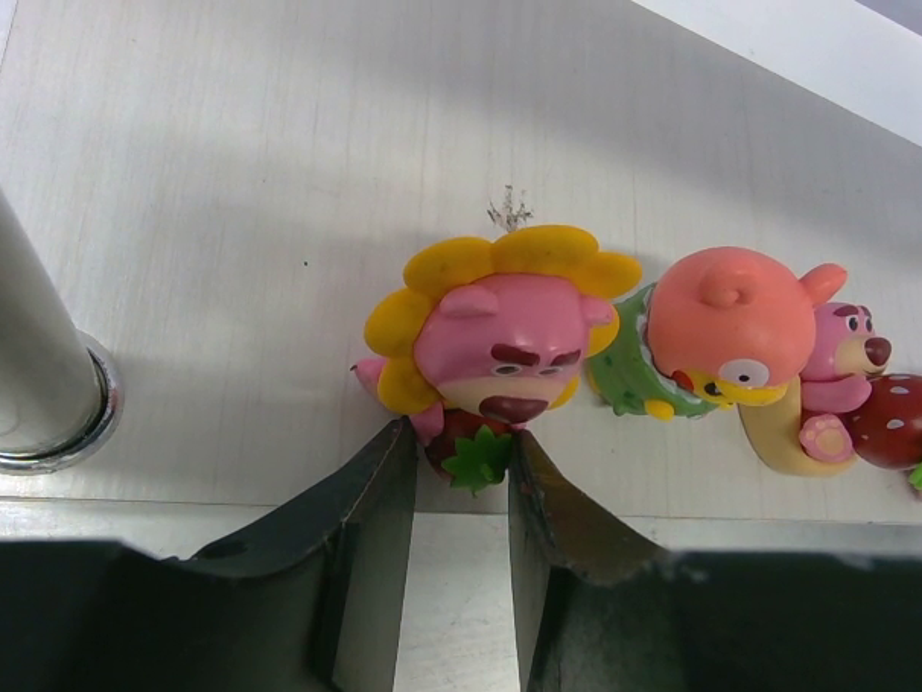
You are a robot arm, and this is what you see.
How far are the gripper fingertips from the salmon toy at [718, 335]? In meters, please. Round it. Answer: 0.07 meters.
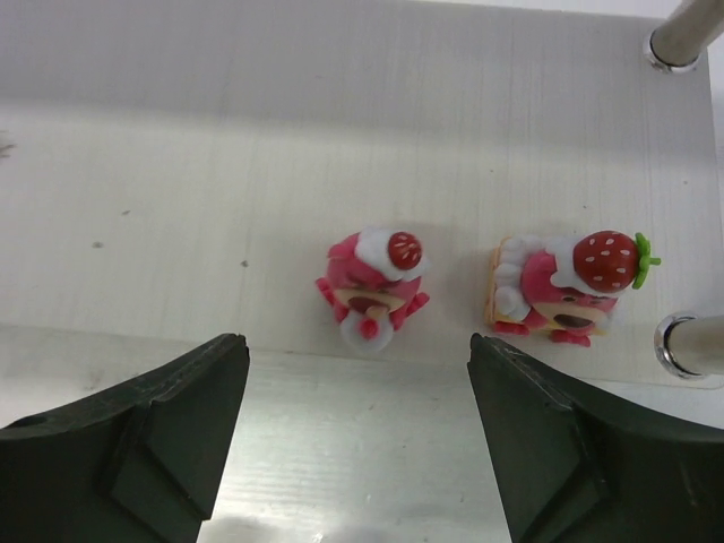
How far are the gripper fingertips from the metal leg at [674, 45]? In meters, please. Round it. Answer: 0.23 meters.
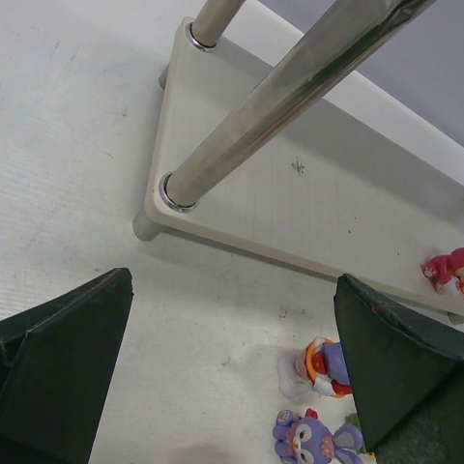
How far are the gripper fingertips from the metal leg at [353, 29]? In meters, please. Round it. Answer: 0.10 meters.
